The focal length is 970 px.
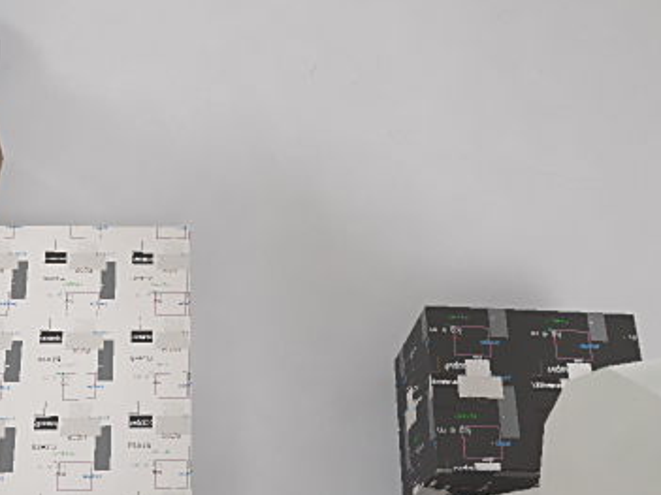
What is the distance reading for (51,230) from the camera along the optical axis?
593 millimetres

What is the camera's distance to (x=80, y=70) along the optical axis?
684mm

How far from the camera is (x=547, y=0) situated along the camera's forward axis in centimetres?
78.2

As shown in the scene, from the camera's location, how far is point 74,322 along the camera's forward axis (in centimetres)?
56.6

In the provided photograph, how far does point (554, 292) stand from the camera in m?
0.655

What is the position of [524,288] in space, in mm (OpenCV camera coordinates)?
(129, 28, 653)

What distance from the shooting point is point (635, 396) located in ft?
0.789

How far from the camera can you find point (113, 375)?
1.818 ft

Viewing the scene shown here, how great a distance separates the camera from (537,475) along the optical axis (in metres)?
0.510

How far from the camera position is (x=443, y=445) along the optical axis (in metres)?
0.502
